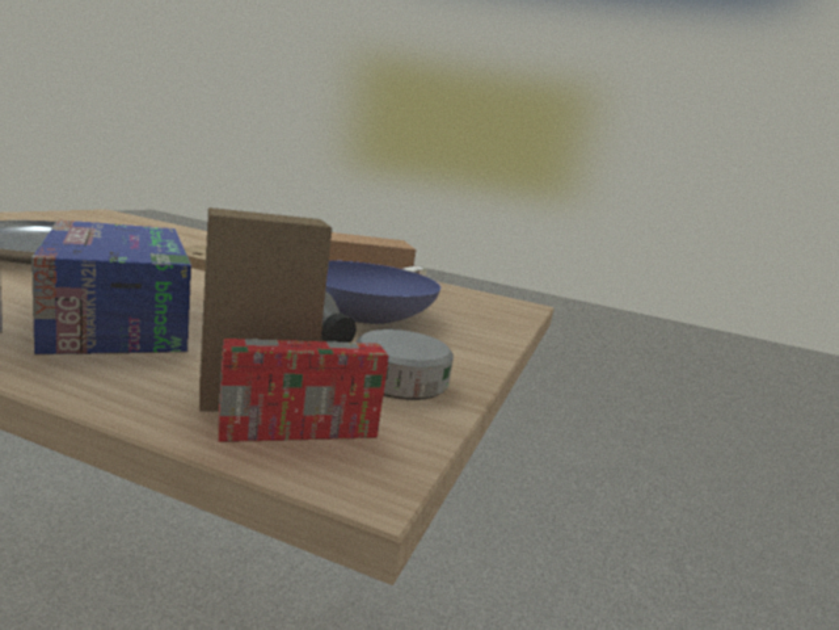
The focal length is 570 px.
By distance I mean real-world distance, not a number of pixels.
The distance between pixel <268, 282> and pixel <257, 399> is 79 mm.
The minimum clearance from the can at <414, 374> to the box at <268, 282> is 45 mm.
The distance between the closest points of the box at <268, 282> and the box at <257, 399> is 21 mm.
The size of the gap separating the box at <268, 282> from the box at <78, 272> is 78 mm.
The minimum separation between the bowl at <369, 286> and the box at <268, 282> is 159 mm.
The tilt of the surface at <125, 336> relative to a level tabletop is 90 deg.
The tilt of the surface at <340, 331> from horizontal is 89 deg.
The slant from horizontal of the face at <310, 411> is 90 deg.
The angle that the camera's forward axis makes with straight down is 75 deg.
